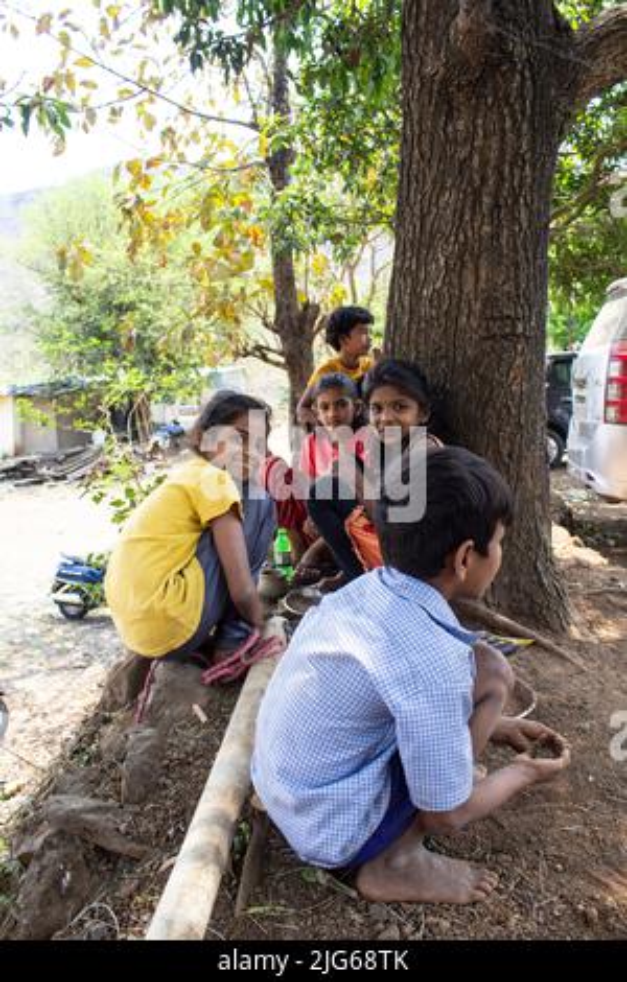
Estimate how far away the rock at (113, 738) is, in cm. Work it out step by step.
Endpoints: (124, 713), (104, 763)
Physical span ≈ 22.1 cm
Span in the image = √((124 − 104)² + (763 − 713)²) = 54 px
Focal length ≈ 760 px
Distance from the camera = focal length × physical span / span in the image = 760 × 22.1 / 54 = 311.0 cm
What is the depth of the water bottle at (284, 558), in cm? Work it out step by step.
Endpoints: (284, 530), (286, 581)
Physical span ≈ 31.1 cm
Span in the image = √((286 − 284)² + (581 − 530)²) = 51 px
Distance from the camera = focal length × physical span / span in the image = 760 × 31.1 / 51 = 463.5 cm
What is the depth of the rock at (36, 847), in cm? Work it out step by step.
Endpoints: (48, 826), (17, 862)
Physical span ≈ 15.4 cm
Span in the image = √((48 − 17)² + (862 − 826)²) = 48 px
Distance from the camera = focal length × physical span / span in the image = 760 × 15.4 / 48 = 243.8 cm
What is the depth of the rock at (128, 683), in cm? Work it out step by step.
Endpoints: (134, 653), (113, 712)
Physical span ≈ 29.2 cm
Span in the image = √((134 − 113)² + (712 − 653)²) = 63 px
Distance from the camera = focal length × physical span / span in the image = 760 × 29.2 / 63 = 352.3 cm
